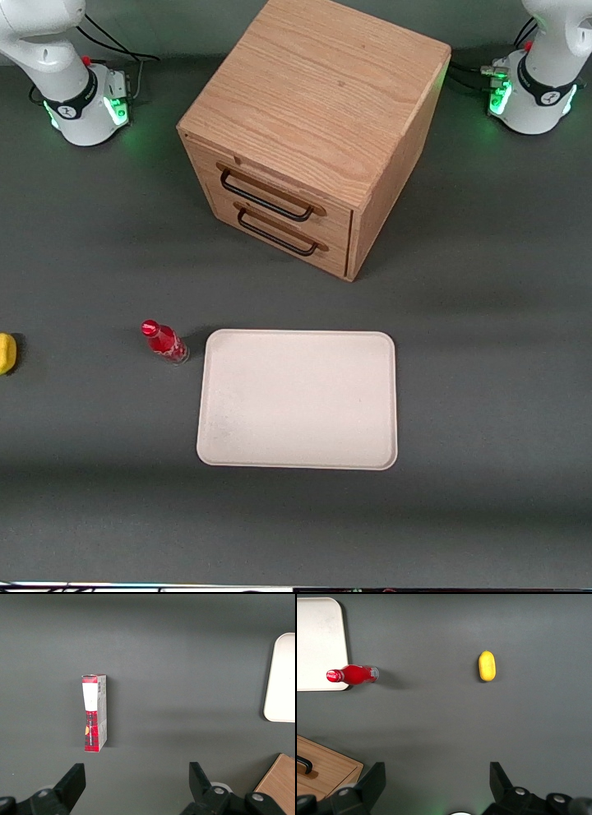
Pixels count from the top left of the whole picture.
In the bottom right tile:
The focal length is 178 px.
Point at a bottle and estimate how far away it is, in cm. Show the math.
Pixel: (352, 674)
Edges: (352, 664), (352, 685)
Size in pixels = 685 - 664 = 21 px
Physical size: about 4.9 cm
Distance from the camera = focal length * physical size / size in pixels = 178 * 4.9 / 21 = 41.5 cm
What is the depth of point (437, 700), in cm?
56.5
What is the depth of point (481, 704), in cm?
56.6
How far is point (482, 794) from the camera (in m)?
0.625
